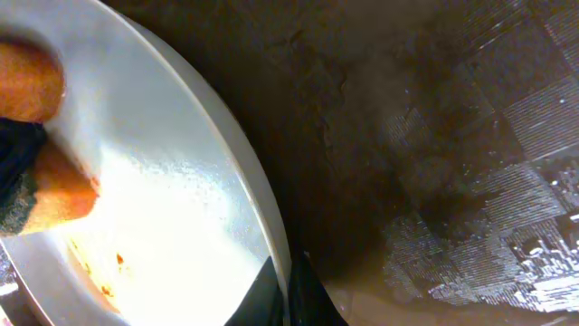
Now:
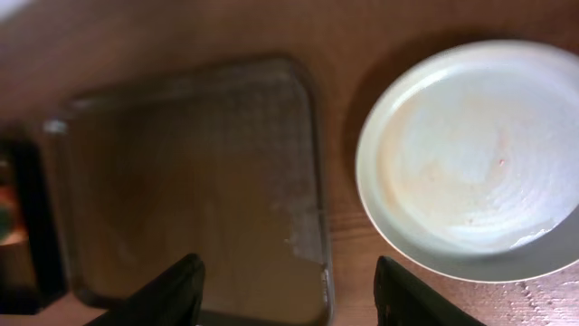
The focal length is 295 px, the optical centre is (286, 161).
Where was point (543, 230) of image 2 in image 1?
out of view
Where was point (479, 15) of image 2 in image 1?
out of view
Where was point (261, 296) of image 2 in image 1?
out of view
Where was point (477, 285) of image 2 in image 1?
out of view
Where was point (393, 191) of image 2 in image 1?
out of view
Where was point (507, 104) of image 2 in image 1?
out of view
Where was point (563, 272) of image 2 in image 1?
out of view
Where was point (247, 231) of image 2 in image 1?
out of view
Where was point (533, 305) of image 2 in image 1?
out of view
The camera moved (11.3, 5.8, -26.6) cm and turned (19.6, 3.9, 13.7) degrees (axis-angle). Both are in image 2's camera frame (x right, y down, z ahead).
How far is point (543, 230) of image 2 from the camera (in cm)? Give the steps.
In image 1: out of view, so can't triangulate
Depth by eye ≈ 23.2 cm
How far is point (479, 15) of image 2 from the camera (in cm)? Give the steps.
In image 1: out of view, so can't triangulate
Depth by eye ≈ 24.0 cm
